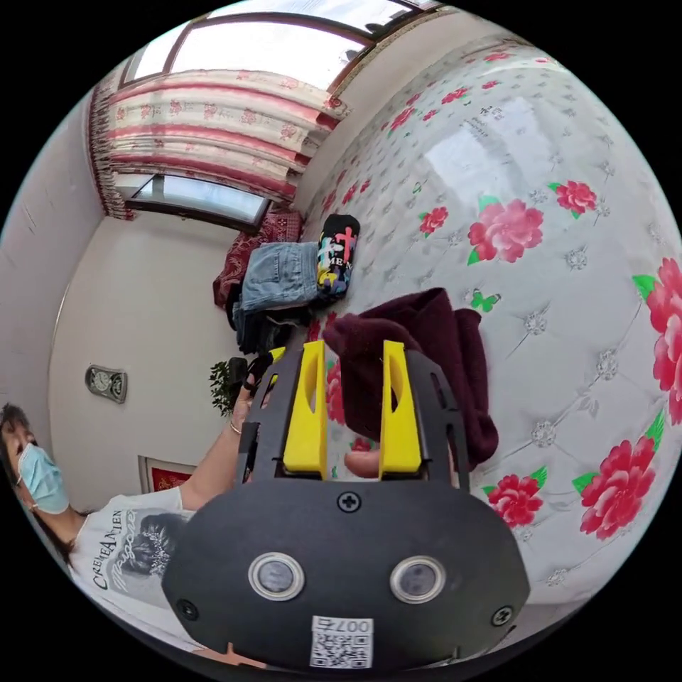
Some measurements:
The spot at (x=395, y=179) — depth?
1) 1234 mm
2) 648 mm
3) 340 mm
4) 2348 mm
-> 2)
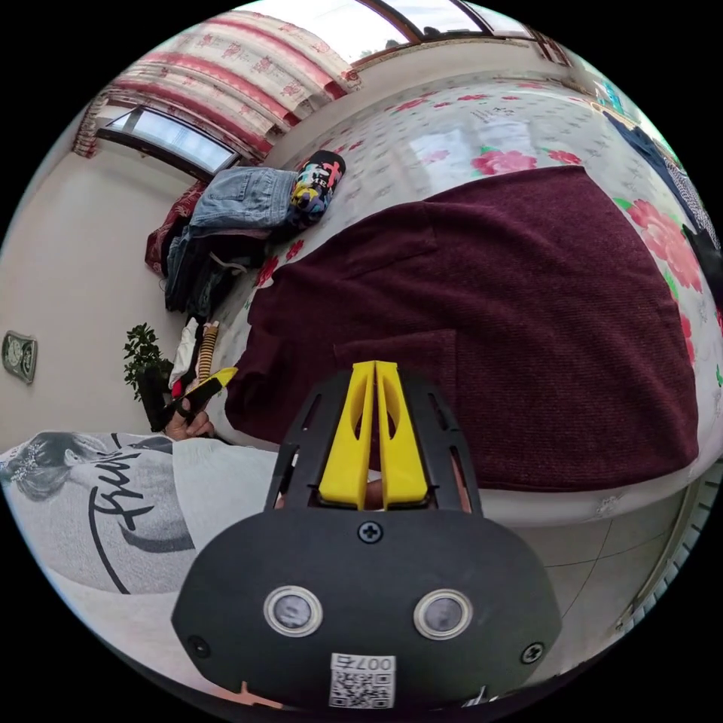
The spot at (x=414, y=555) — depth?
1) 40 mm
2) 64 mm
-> 1)
